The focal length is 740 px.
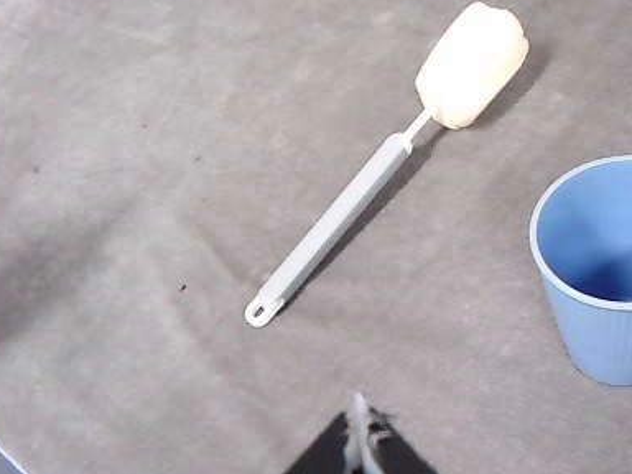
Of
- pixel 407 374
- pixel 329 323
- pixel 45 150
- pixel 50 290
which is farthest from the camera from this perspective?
pixel 45 150

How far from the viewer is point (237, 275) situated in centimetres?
51.0

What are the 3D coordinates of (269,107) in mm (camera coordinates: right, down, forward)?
(-37, -102, 600)

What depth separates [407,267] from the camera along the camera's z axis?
474 mm

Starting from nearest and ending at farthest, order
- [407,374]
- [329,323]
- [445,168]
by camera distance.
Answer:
1. [407,374]
2. [329,323]
3. [445,168]

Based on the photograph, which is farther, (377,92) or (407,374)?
(377,92)

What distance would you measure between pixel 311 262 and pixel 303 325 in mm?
44

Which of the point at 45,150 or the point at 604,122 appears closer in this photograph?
the point at 604,122

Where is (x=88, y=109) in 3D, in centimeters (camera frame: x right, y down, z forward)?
(-19.6, -11.0, 66.7)

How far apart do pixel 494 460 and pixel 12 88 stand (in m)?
0.563

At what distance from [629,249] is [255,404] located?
0.232 metres

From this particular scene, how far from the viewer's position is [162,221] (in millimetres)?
562

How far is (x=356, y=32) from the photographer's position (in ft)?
2.048

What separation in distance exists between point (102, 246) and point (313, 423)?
0.757ft

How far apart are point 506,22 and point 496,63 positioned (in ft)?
0.094

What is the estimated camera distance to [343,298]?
18.68 inches

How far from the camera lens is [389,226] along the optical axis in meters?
0.497

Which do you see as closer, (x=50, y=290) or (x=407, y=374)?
(x=407, y=374)

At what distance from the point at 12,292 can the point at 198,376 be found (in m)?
0.181

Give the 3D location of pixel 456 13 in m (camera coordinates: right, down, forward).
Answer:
(0.113, -0.178, 0.602)

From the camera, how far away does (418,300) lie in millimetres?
457

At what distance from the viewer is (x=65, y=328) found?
52.7 centimetres

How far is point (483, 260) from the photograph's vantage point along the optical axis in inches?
18.08
